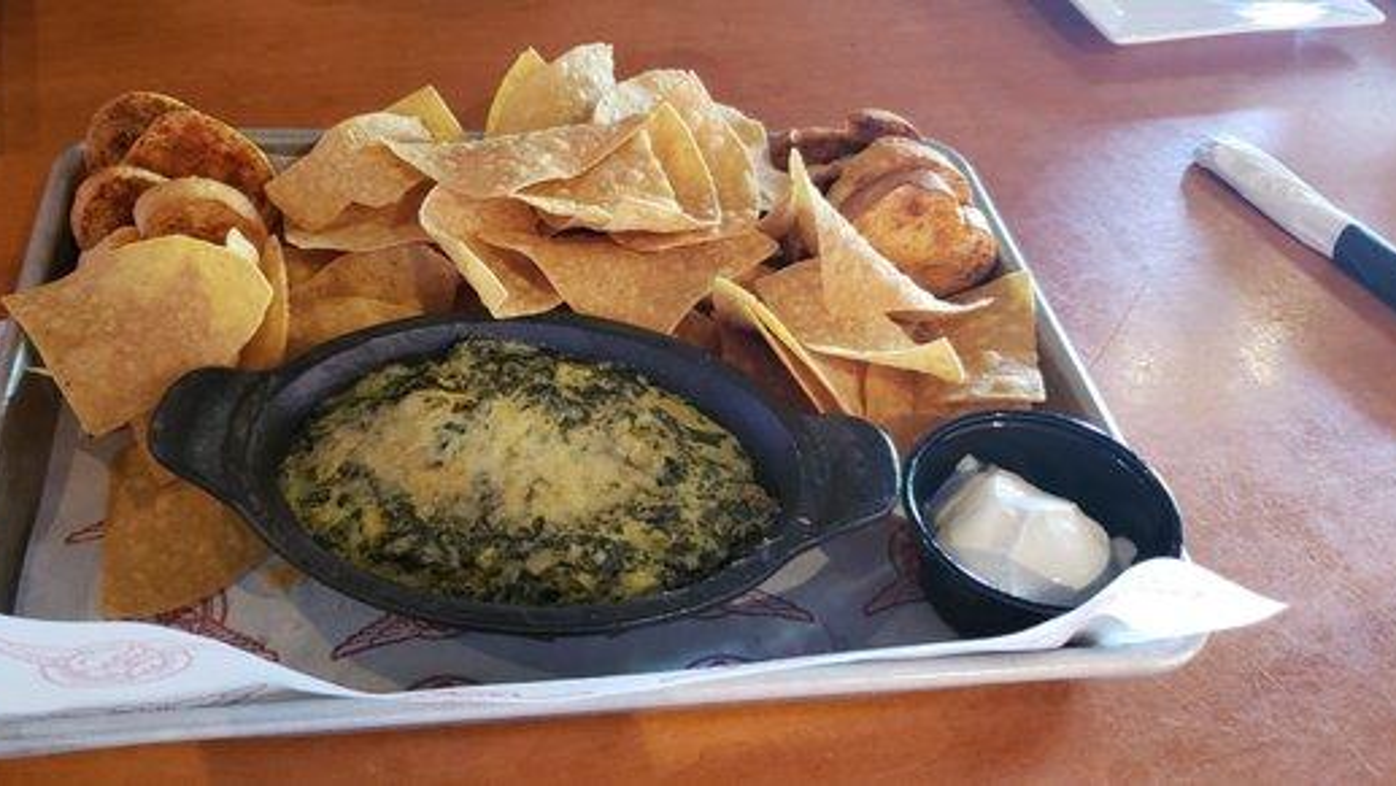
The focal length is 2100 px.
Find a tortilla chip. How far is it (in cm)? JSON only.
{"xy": [635, 274], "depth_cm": 60.5}
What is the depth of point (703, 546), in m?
0.55
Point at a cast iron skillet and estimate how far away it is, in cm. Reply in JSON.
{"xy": [276, 406], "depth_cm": 56.1}
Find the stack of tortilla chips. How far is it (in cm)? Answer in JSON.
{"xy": [517, 247], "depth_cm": 59.8}
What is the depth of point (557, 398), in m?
0.58
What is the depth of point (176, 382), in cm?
55.5
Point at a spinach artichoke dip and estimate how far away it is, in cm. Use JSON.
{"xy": [522, 482], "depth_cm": 55.5}
